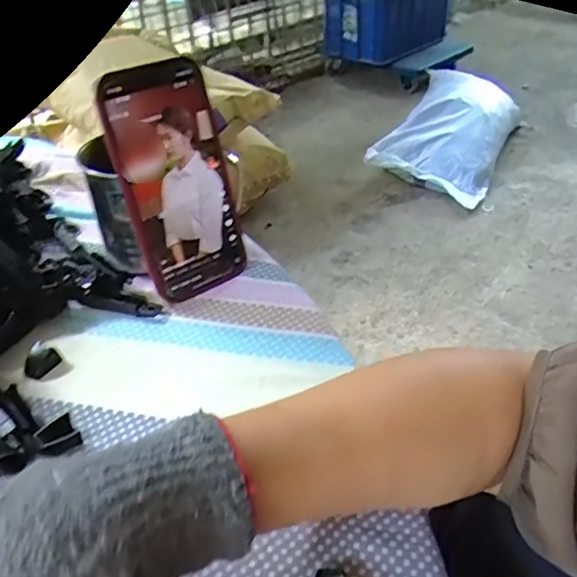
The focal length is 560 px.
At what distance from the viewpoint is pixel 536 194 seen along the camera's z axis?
89.79 inches

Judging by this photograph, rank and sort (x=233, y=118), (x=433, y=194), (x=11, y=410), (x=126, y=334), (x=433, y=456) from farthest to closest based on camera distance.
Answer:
(x=433, y=194), (x=233, y=118), (x=126, y=334), (x=11, y=410), (x=433, y=456)

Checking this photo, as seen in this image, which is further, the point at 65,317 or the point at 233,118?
the point at 233,118

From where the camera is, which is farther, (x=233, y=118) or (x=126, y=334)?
(x=233, y=118)

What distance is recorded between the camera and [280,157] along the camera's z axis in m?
1.940

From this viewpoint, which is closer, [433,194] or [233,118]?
[233,118]

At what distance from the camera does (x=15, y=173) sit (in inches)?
22.88

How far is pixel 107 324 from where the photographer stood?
1.321 feet

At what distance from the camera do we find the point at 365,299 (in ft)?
5.532

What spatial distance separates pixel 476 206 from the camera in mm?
2088

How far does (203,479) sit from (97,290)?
0.798 feet

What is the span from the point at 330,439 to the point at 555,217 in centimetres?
193.2

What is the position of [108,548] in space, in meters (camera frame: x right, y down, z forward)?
(-0.055, 0.080, 0.173)

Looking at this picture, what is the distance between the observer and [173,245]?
1.332ft

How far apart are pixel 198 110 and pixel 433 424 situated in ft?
0.858

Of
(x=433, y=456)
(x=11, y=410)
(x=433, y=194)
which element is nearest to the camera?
(x=433, y=456)

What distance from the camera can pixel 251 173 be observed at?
1940 millimetres

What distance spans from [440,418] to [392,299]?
1.436 meters

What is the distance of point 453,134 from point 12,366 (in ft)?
6.971

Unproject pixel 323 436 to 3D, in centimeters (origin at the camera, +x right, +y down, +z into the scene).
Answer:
(1.5, 6.4, 24.6)

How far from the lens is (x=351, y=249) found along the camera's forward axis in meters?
1.848

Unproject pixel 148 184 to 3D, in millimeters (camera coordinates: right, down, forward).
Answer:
(-95, -71, 382)

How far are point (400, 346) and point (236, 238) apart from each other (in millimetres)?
1175
